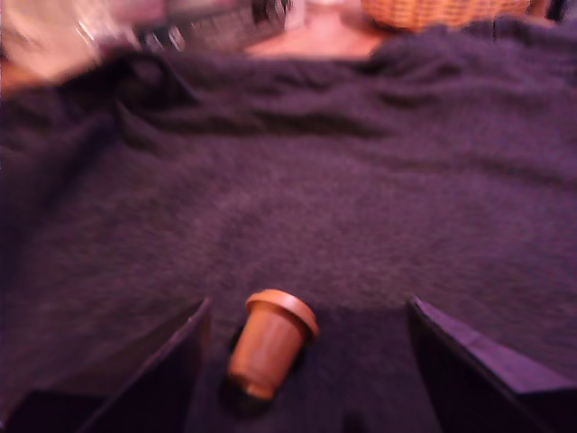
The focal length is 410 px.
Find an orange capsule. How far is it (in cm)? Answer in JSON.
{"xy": [271, 341], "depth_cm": 14.8}
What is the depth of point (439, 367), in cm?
10.3
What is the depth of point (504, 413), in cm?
7.6
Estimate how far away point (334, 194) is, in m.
0.250
